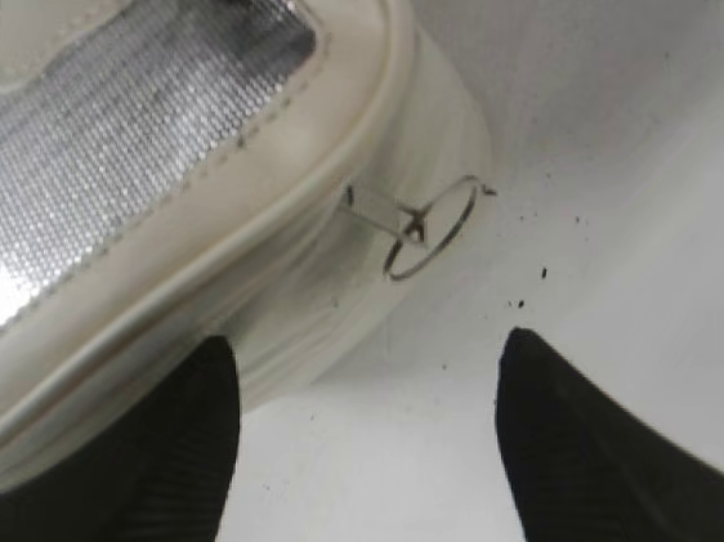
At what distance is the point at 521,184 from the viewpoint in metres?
0.19

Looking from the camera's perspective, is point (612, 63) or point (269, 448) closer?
point (612, 63)

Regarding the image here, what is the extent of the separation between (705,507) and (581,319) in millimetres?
119

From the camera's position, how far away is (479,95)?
0.19 m

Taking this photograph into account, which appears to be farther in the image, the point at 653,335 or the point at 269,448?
the point at 269,448

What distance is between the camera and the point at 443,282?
0.20 meters

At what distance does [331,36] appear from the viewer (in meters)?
0.11

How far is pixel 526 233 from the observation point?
188mm

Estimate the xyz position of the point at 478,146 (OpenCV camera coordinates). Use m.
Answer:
(0.036, -0.038, 0.193)

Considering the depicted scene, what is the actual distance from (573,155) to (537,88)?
0.076 ft

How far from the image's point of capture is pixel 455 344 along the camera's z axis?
195 mm

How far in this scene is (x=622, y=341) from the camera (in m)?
0.18

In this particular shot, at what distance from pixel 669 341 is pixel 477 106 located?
8.8 centimetres

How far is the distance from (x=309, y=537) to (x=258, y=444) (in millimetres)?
35

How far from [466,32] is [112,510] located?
170mm

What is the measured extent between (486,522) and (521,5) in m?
0.15

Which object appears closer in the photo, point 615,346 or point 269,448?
point 615,346

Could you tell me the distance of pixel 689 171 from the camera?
0.17 m

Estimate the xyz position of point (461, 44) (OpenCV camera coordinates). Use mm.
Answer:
(31, -71, 195)

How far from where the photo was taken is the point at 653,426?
0.17 meters

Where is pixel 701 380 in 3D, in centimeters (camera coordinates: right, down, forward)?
(9.2, 3.0, 17.1)
